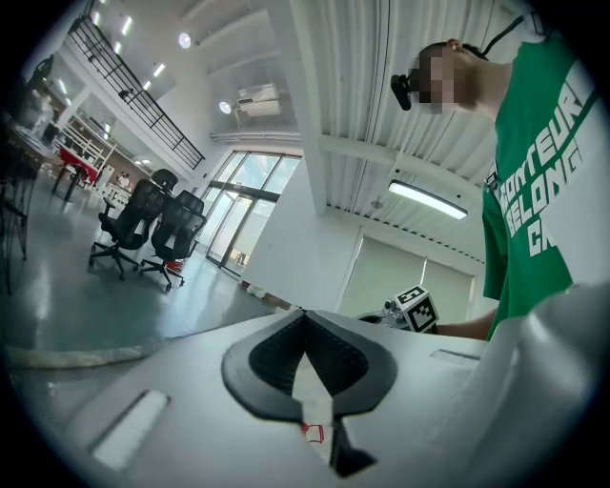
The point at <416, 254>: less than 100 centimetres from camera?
No.
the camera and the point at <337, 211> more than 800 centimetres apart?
No.
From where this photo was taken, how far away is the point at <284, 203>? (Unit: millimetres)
It's 3815 millimetres away.
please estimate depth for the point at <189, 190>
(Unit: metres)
Somewhere near 4.753 metres.
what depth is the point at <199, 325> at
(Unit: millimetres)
About 1066 millimetres from the camera.
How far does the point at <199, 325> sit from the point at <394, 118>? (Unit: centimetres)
Roughly 283.6 centimetres in a straight line.
